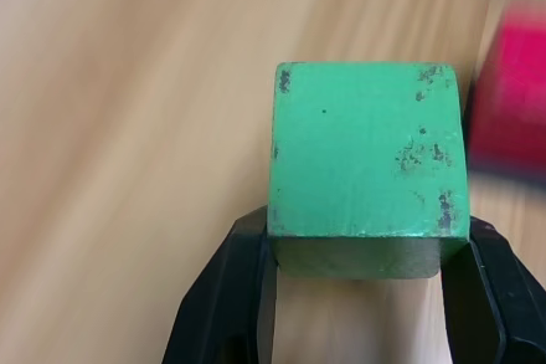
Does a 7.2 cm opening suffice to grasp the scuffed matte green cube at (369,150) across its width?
yes
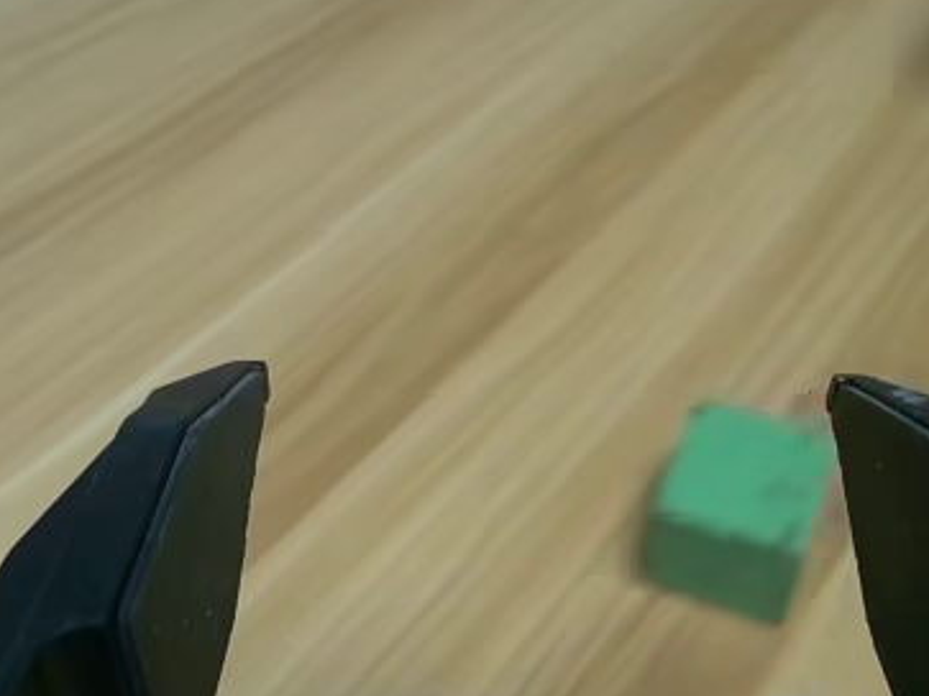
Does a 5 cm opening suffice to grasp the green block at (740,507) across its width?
yes
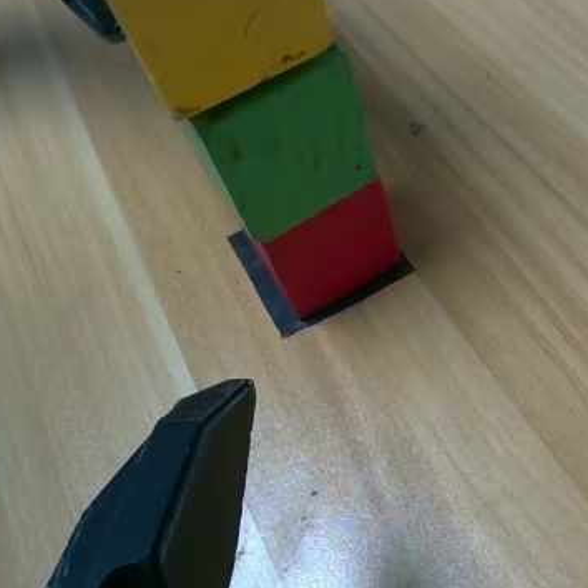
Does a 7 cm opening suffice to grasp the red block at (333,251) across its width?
yes
